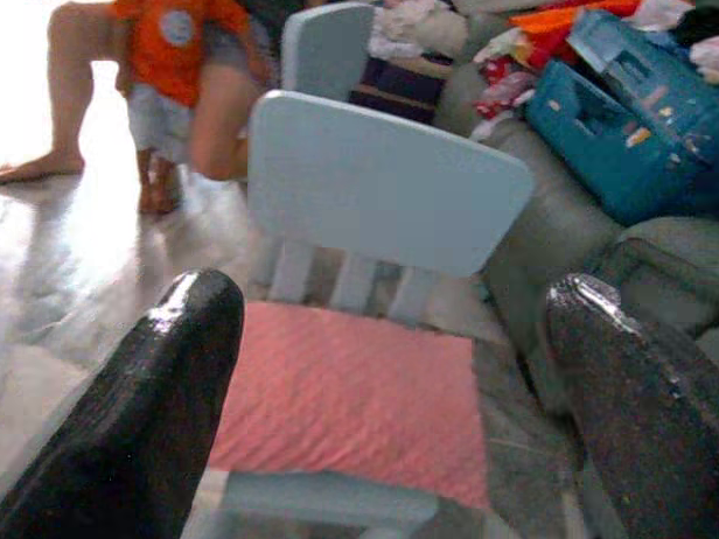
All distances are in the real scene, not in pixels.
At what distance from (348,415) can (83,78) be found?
1028mm

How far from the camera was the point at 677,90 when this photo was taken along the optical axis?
0.90 m

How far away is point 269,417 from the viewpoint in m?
0.54

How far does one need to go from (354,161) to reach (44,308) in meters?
0.74

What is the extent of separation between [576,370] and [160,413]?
0.07 meters

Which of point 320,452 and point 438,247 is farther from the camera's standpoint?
point 438,247

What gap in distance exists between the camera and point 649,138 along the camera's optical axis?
0.92 metres

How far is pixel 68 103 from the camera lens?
112.6cm

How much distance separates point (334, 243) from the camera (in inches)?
25.06

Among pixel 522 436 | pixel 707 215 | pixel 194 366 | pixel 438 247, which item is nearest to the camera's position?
pixel 194 366

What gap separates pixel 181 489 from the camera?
0.07 m

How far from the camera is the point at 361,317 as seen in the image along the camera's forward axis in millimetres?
684

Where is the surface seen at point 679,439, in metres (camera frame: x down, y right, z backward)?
(0.022, 0.042, -0.063)

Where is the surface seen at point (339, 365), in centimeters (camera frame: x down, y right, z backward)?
(12.0, -2.4, -60.0)

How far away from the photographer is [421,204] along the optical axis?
2.008 ft

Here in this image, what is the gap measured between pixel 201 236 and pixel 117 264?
0.22 meters

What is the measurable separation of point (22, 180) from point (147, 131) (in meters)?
0.32

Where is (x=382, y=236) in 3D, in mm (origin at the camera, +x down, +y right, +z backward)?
(-43, 31, -634)

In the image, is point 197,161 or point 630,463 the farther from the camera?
point 197,161

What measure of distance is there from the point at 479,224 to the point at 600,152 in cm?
57.4

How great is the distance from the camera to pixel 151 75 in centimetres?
112.4

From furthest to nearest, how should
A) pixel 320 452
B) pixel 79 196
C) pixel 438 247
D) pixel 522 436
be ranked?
pixel 79 196, pixel 522 436, pixel 438 247, pixel 320 452

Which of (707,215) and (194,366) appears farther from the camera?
(707,215)
